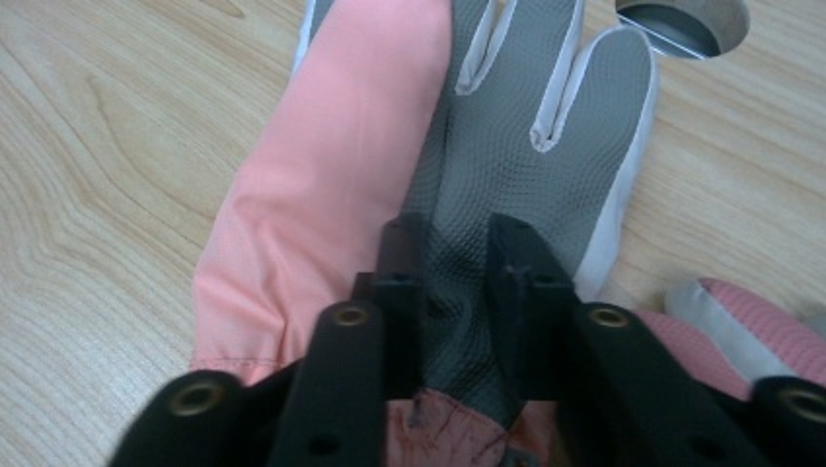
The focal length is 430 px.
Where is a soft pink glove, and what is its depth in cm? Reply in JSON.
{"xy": [322, 183], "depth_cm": 10.3}
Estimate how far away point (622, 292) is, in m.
0.116
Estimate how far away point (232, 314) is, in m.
0.092
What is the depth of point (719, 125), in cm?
14.4
